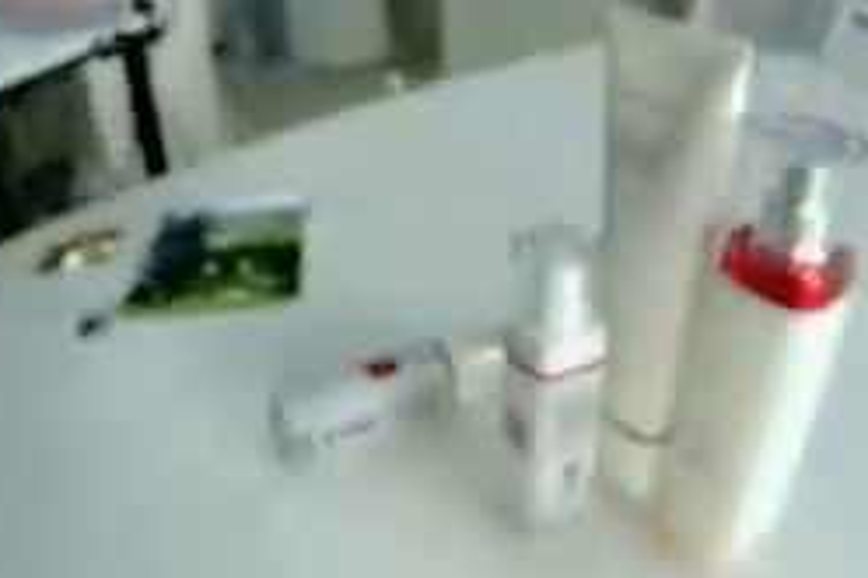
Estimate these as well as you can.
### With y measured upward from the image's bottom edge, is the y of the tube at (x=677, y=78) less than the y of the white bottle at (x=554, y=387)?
No.

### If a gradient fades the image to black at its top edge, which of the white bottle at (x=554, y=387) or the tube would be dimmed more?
The tube.

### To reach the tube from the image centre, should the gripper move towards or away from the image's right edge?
Towards.

